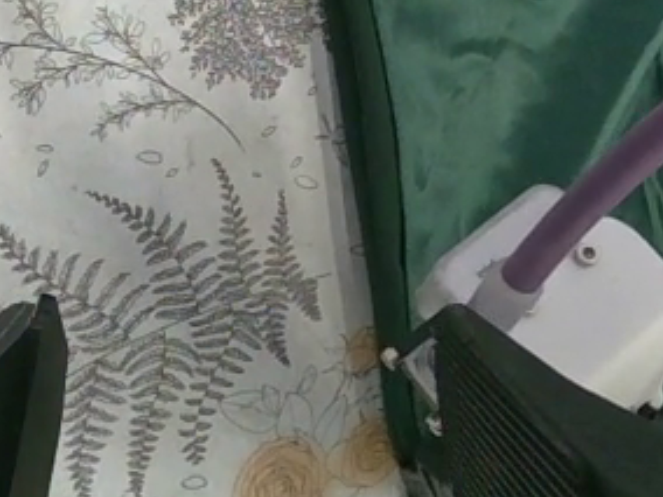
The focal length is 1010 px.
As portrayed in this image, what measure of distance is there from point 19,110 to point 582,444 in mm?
220

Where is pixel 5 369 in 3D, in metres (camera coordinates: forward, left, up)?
(0.114, 0.038, -0.014)

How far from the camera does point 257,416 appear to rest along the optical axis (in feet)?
1.128

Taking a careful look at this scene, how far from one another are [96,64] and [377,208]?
112 mm

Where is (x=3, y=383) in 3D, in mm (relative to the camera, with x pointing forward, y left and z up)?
(114, 38, -16)

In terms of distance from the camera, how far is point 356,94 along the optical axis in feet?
1.125

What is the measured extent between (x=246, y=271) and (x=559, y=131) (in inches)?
5.65

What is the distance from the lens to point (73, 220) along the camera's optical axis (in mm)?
290

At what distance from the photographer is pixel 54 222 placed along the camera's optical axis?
0.287 metres

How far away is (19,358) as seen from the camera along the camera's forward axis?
4.74 inches

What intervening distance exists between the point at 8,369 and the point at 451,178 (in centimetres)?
26.9

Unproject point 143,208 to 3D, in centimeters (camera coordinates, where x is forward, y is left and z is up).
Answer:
(30.4, 5.8, 1.2)

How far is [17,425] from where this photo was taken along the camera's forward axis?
0.121 metres

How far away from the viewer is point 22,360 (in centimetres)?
12.2

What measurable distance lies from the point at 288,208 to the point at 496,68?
10.1 cm

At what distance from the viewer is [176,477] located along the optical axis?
1.075 ft

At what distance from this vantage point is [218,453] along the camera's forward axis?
337 mm

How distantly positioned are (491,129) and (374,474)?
0.445 feet
